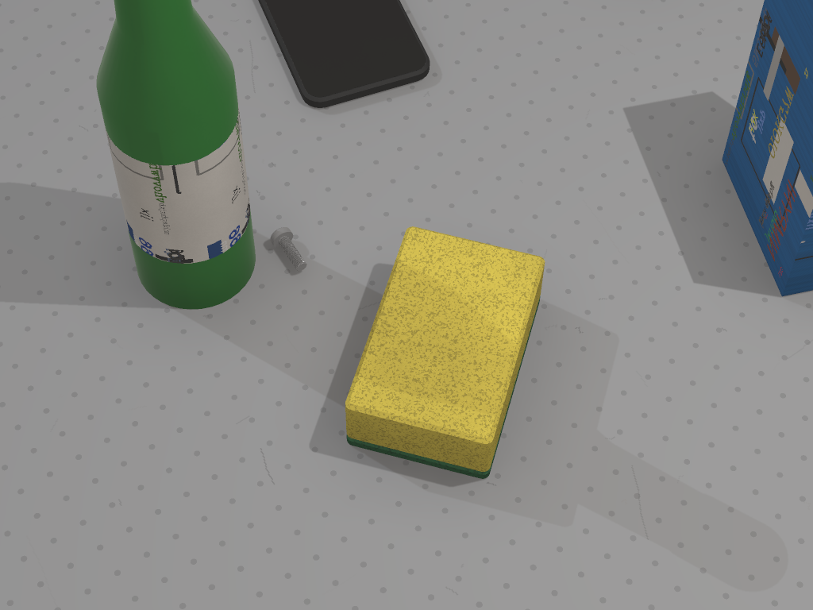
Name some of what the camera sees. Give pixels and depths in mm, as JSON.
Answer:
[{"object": "sponge", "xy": [445, 352], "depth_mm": 775}]

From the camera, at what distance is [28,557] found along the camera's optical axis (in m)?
0.756

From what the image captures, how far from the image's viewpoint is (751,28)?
0.936 m

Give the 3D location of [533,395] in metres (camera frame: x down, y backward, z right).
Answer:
(0.044, -0.805, 0.061)

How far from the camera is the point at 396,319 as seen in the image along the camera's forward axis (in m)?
0.784

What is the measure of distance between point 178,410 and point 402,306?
0.118m

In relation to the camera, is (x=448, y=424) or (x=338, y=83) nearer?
(x=448, y=424)

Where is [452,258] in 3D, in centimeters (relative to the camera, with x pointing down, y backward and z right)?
(-2.2, -80.4, 2.2)

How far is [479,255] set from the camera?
805 mm

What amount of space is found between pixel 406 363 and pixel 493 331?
0.144ft

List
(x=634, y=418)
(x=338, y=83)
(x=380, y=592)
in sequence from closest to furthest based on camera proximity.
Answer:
1. (x=380, y=592)
2. (x=634, y=418)
3. (x=338, y=83)

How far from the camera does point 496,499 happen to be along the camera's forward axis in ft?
2.540

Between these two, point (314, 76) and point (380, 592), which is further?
point (314, 76)

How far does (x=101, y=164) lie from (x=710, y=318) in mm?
324

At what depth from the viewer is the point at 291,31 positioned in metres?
0.921

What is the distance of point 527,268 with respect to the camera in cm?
80.1

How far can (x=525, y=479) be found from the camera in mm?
780

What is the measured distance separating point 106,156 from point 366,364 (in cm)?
20.7
